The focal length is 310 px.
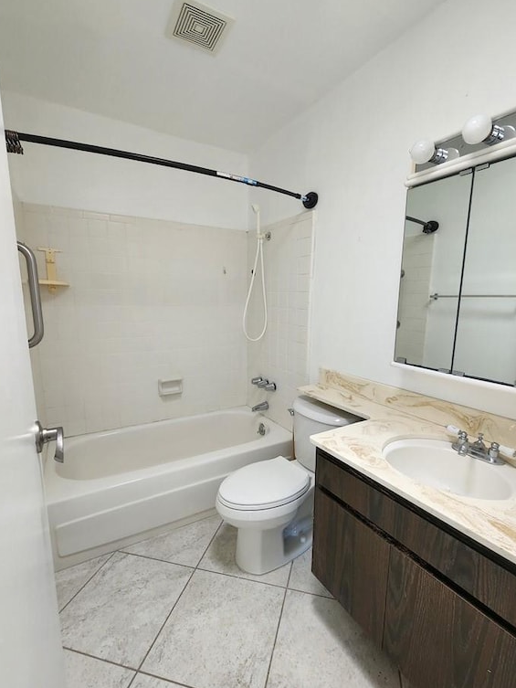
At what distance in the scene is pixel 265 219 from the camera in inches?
92.0

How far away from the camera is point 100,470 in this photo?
84.3 inches

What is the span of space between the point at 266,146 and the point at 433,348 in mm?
1872

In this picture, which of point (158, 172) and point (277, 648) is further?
point (158, 172)

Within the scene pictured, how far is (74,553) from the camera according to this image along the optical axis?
155 centimetres

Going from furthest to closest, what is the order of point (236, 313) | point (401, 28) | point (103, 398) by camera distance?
point (236, 313) → point (103, 398) → point (401, 28)

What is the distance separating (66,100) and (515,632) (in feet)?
9.50

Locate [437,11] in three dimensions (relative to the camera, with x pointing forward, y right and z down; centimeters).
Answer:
(121, 69, -126)

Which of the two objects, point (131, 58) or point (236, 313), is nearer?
point (131, 58)

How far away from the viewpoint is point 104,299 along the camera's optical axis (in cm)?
217

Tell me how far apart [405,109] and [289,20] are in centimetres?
58

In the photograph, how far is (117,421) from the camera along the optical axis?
2.28 m

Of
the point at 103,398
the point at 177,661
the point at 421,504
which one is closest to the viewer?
the point at 421,504

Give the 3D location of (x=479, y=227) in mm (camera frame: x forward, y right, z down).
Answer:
(1109, 795, -416)

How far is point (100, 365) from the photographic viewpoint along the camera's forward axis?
7.21ft

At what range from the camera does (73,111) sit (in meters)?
1.96

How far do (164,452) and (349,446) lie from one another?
1.72m

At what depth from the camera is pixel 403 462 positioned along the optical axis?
3.67 feet

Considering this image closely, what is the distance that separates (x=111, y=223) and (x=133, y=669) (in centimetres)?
228

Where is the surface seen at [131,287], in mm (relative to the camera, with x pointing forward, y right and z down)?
(2239, -878, -392)

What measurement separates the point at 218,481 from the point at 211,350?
1.06 m

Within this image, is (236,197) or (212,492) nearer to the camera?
(212,492)

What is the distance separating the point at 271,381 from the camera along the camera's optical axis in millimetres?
2361
